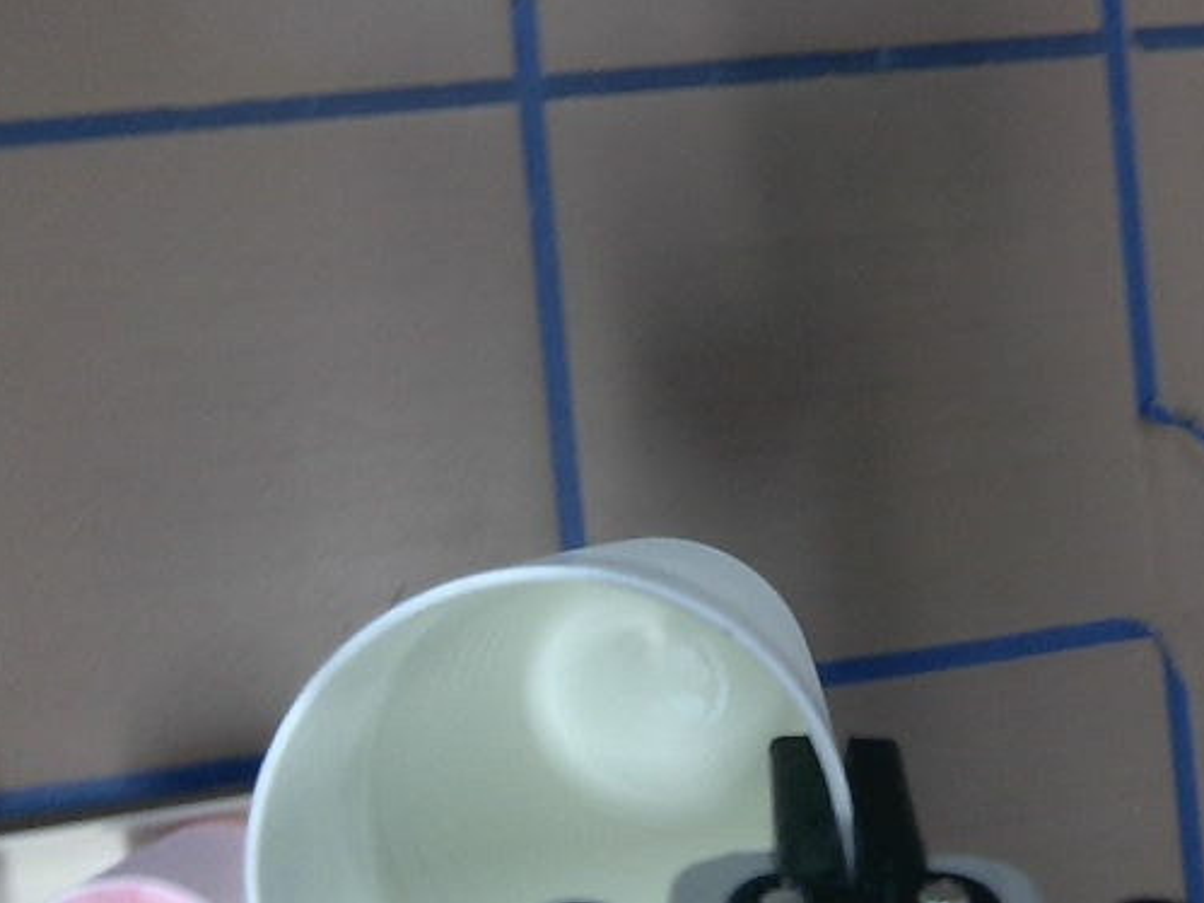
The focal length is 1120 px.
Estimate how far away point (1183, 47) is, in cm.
44.7
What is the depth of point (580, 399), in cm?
43.1
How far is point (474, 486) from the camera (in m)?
0.429
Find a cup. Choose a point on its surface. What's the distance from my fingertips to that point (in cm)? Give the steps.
Where the fingertips would meet: at (850, 807), depth ≈ 16.0 cm
Cup: at (541, 737), depth ≈ 21.4 cm
Forward = object depth - fingertip depth = 21.4 - 16.0 = 5.4 cm
Right of the fingertips ≈ -5.5 cm
Down from the fingertips ≈ 0.6 cm
Straight-line distance = sqrt(forward^2 + right^2 + down^2) = sqrt(5.4^2 + (-5.5)^2 + 0.6^2) = 7.7 cm
